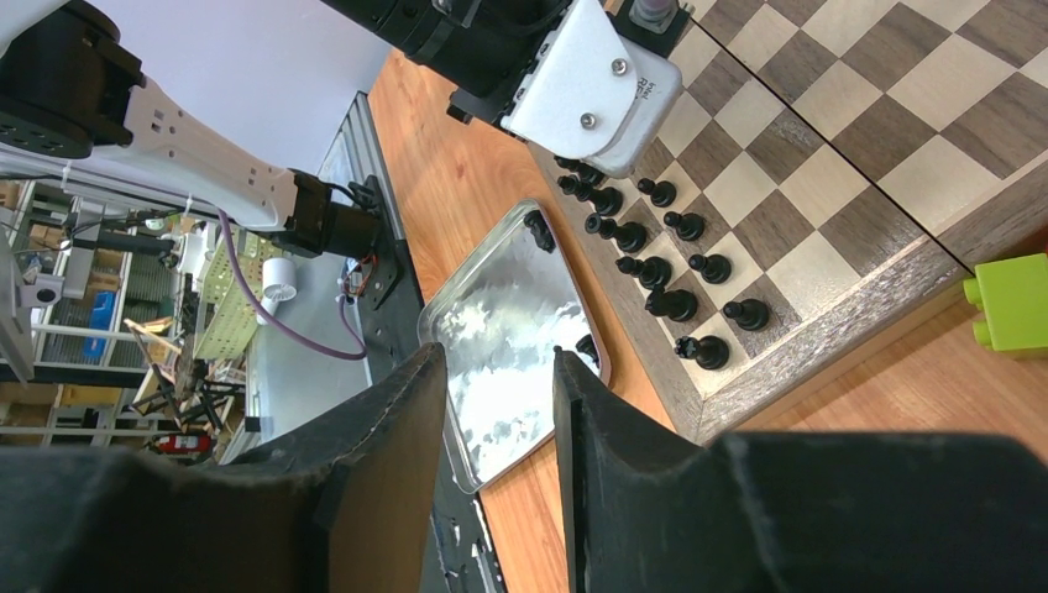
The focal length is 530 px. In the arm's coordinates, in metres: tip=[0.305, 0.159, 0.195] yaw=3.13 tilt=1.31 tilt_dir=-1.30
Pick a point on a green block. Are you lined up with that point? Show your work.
Green block: pixel (1006, 289)
Where the gripper would land, going straight down: (751, 400)
Offset right in the image ≈ 0.100 m
Offset up in the image ≈ 0.028 m
Image right, in the arm's axes = (cos(yaw), sin(yaw)) = (cos(3.13), sin(3.13)) = (-1.000, 0.012)
Image up, in the arm's axes = (-sin(yaw), cos(yaw)) = (-0.012, -1.000)
Move = offset right × image right + offset up × image up = 0.100 × (-1.000, 0.012) + 0.028 × (-0.012, -1.000) = (-0.100, -0.027) m
New position = tip + move = (0.305, 0.159) + (-0.100, -0.027) = (0.205, 0.132) m
Length of the move = √((-0.100)² + (-0.027)²) = 0.104 m
Lined up (within 0.02 m)? 0.104 ≥ 0.02, so no
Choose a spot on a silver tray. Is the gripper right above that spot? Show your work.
Silver tray: pixel (503, 311)
Where the gripper would land, going straight down: (751, 400)
Offset right in the image ≈ -0.209 m
Offset up in the image ≈ 0.093 m
Image right, in the arm's axes = (cos(yaw), sin(yaw)) = (cos(3.13), sin(3.13)) = (-1.000, 0.012)
Image up, in the arm's axes = (-sin(yaw), cos(yaw)) = (-0.012, -1.000)
Move = offset right × image right + offset up × image up = -0.209 × (-1.000, 0.012) + 0.093 × (-0.012, -1.000) = (0.208, -0.096) m
New position = tip + move = (0.305, 0.159) + (0.208, -0.096) = (0.513, 0.063) m
Length of the move = √(0.208² + (-0.096)²) = 0.229 m
Lined up (within 0.02 m)? 0.229 ≥ 0.02, so no
